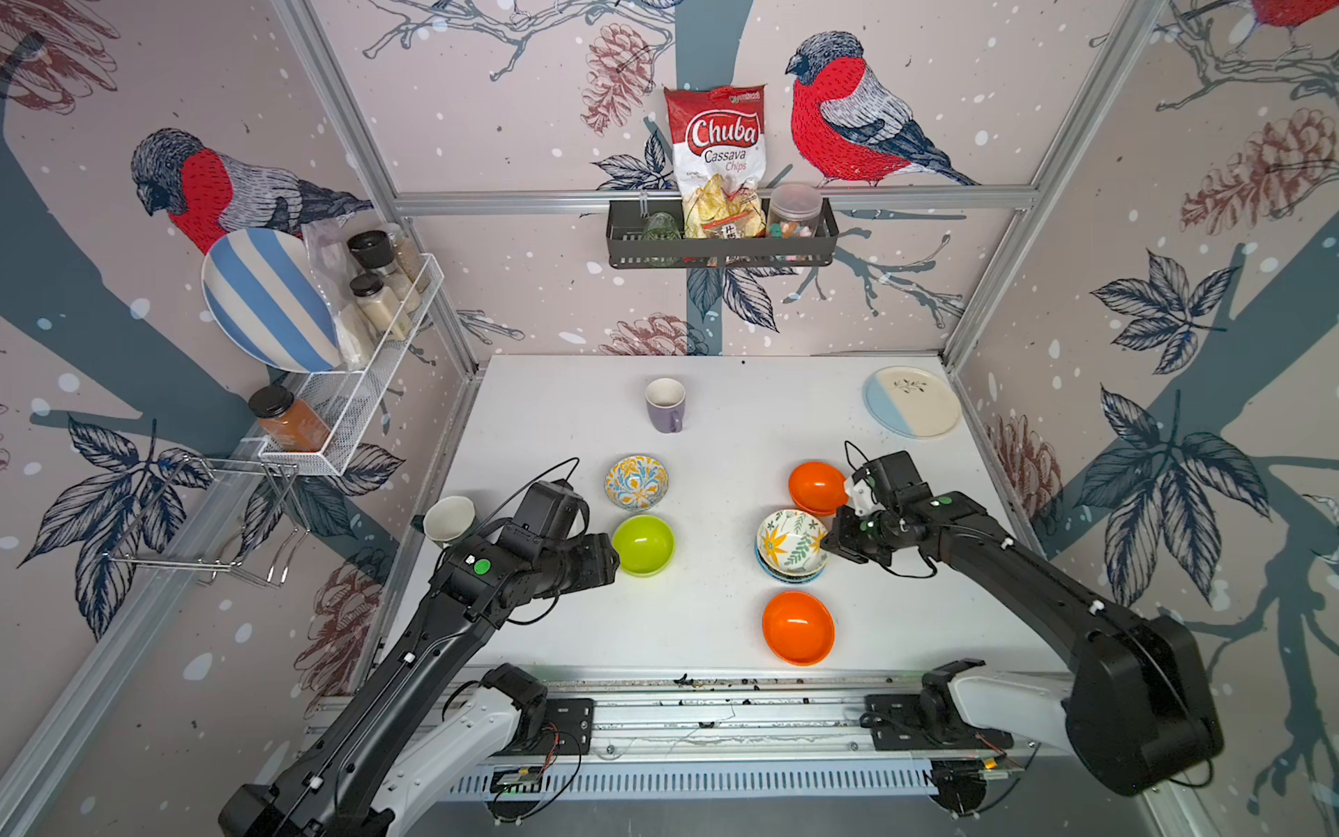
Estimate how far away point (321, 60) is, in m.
0.755
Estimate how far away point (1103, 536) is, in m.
0.835
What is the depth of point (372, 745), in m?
0.406
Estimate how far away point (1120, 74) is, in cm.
78.1
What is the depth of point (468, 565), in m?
0.496
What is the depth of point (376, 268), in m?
0.813
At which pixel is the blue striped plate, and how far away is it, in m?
(265, 286), 0.681 m
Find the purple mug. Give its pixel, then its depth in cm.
(665, 397), 110.1 cm
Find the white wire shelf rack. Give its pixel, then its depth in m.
(339, 396), 0.757 m
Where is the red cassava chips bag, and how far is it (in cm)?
(718, 134), 80.4 cm
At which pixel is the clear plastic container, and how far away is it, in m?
(795, 207), 0.830 m
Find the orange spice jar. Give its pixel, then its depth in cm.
(284, 423), 62.2 cm
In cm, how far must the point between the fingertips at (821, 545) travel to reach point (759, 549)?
10.6
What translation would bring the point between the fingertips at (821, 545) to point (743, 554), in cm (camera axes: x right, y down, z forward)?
-12.3, 3.8, 7.5
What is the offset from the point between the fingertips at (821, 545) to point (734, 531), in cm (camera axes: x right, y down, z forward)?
-13.7, 0.4, 10.2
